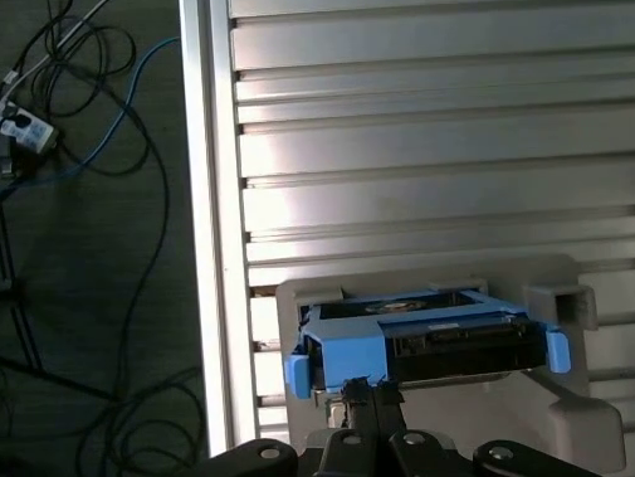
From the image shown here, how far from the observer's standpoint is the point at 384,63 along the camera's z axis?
361 mm

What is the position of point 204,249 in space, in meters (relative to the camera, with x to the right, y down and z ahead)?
(-0.082, 0.008, 0.365)

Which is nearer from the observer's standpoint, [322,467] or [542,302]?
[322,467]

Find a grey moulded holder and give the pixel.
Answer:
(576, 413)

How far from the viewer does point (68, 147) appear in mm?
1197

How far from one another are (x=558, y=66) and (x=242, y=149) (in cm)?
24.2

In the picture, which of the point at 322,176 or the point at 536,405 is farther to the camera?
the point at 322,176

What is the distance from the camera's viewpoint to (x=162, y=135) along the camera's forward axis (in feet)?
3.92

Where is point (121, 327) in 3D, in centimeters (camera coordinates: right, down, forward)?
(-46.3, 21.0, 119.7)

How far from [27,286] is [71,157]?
32.1 centimetres

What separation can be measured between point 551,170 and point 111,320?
109.5 centimetres

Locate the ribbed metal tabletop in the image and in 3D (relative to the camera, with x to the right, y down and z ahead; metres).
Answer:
(463, 105), at (0.107, -0.098, 0.359)

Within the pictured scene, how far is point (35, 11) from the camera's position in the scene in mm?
1196

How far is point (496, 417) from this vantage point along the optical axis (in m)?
0.35

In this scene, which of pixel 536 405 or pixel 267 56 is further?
pixel 267 56

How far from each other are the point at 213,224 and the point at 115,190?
929 millimetres

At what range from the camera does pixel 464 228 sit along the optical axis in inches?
14.15

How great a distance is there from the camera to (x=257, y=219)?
0.36 metres

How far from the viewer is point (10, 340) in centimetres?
118.9
